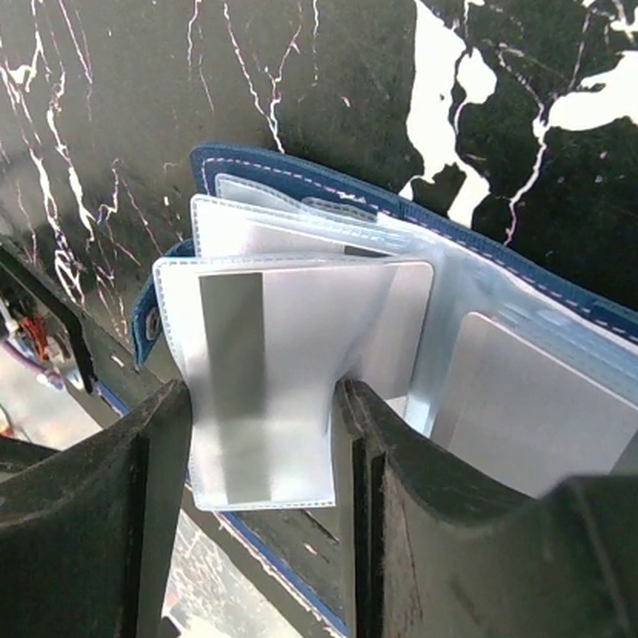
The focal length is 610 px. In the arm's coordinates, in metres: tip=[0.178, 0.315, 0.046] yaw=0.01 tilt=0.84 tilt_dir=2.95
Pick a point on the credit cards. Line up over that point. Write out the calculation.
Credit cards: pixel (302, 315)
Spot straight below the gripper: (261, 389)
Gap right in the image ≈ 0.007 m
Gap up in the image ≈ 0.025 m
Image right, in the arm's axes = (cos(yaw), sin(yaw)) = (cos(0.01), sin(0.01)) = (1.000, 0.010)
Image up, in the arm's axes = (-sin(yaw), cos(yaw)) = (-0.010, 1.000)
Move = gap right · image right + gap up · image up = 0.007 · (1.000, 0.010) + 0.025 · (-0.010, 1.000) = (0.007, 0.025) m
New position = tip + move = (0.178, 0.315) + (0.007, 0.025) = (0.185, 0.340) m
Length of the move = √(0.007² + 0.025²) = 0.026 m
Lined up to begin with (within 0.02 m)? 0.026 ≥ 0.02, so no
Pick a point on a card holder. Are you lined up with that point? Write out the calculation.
Card holder: pixel (248, 169)
Spot straight below the gripper: (261, 389)
Gap right in the image ≈ -0.030 m
Gap up in the image ≈ 0.039 m
Image right, in the arm's axes = (cos(yaw), sin(yaw)) = (cos(0.01), sin(0.01)) = (1.000, 0.010)
Image up, in the arm's axes = (-sin(yaw), cos(yaw)) = (-0.010, 1.000)
Move = gap right · image right + gap up · image up = -0.030 · (1.000, 0.010) + 0.039 · (-0.010, 1.000) = (-0.030, 0.039) m
New position = tip + move = (0.178, 0.315) + (-0.030, 0.039) = (0.148, 0.354) m
Length of the move = √((-0.030)² + 0.039²) = 0.049 m
Lined up (within 0.02 m)? 0.049 ≥ 0.02, so no
